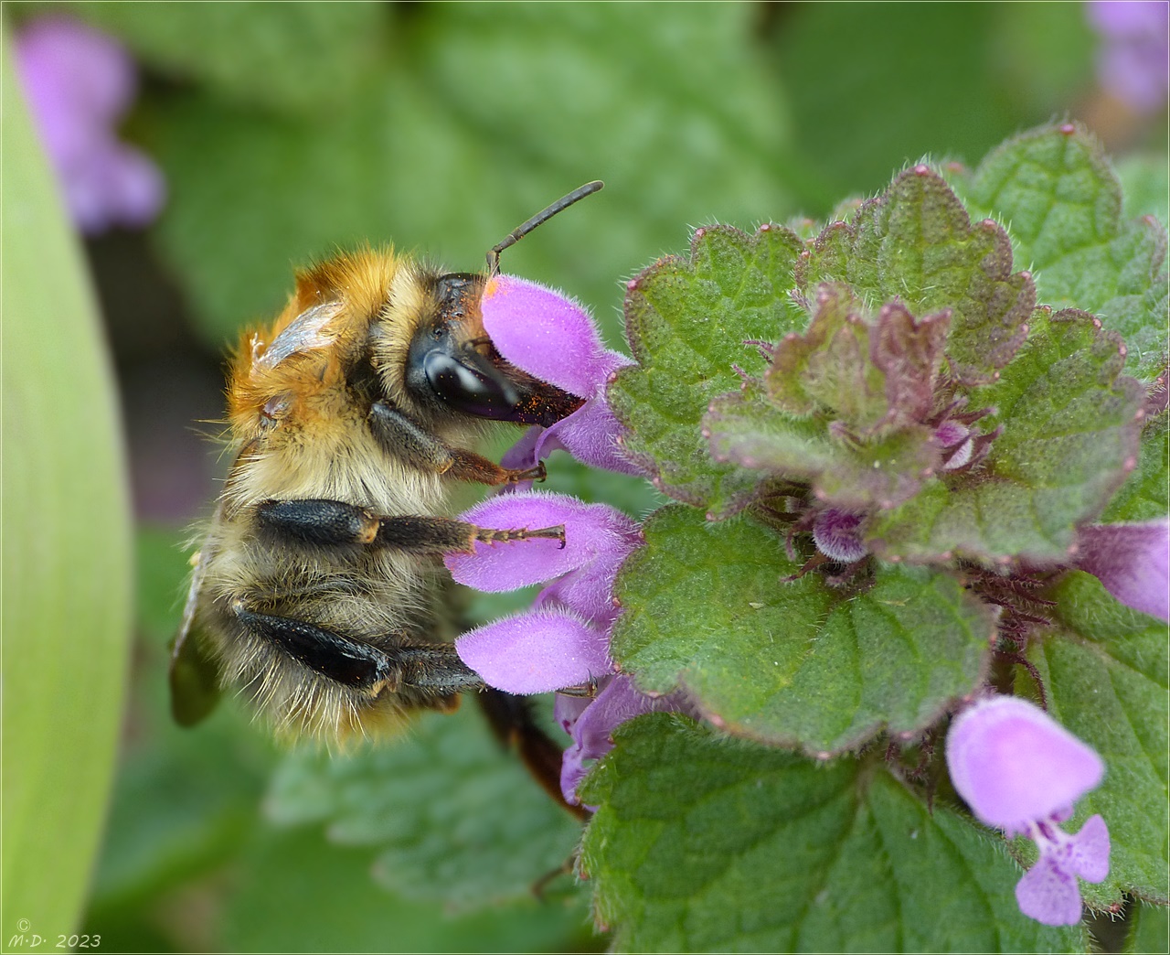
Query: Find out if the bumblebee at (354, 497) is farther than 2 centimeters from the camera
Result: Yes
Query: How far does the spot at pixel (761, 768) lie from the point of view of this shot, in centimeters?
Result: I'd estimate 4.8 centimeters.
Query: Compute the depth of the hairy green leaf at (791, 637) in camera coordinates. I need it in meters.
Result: The depth is 0.044 meters.
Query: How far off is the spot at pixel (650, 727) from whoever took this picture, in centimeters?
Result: 4.7 centimeters from the camera.
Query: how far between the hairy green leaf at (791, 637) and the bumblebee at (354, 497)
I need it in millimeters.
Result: Looks like 14 millimeters.
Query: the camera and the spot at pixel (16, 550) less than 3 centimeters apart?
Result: No
